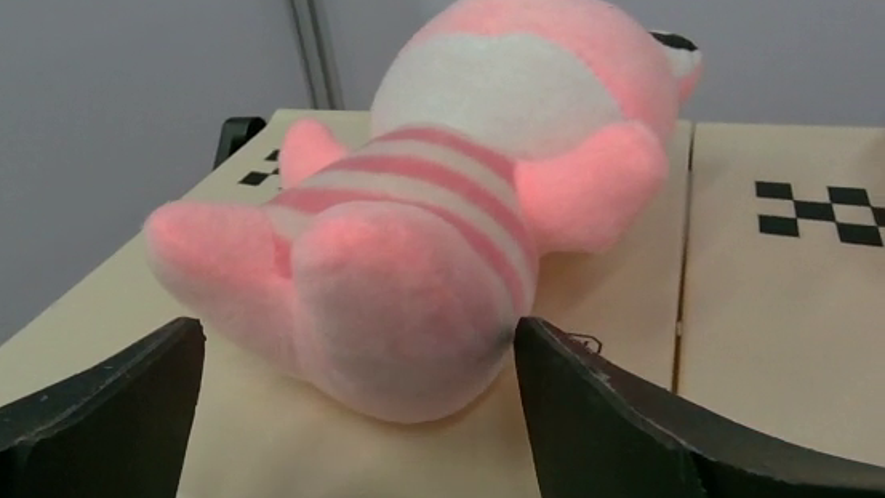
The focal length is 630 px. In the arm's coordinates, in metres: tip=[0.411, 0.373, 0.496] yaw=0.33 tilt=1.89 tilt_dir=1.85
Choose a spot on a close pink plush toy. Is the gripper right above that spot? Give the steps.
Close pink plush toy: pixel (380, 279)
Where the gripper would land: (381, 445)
Error right in the picture ≈ 0.008 m
Error up in the picture ≈ -0.016 m, ignoring height (the point only appears above the landing spot because of the viewpoint)
Picture right, in the arm's axes = (cos(yaw), sin(yaw)) = (cos(0.33), sin(0.33)) = (0.946, 0.324)
Picture up, in the arm's axes = (-sin(yaw), cos(yaw)) = (-0.324, 0.946)
Move = error right · picture right + error up · picture up = 0.008 · (0.946, 0.324) + (-0.016) · (-0.324, 0.946) = (0.013, -0.013) m
Target = tip + move = (0.411, 0.373) + (0.013, -0.013) = (0.424, 0.360) m
Distance to move = √(0.013² + (-0.013)²) = 0.018 m
Lined up (within 0.02 m)? 0.018 < 0.02, so yes
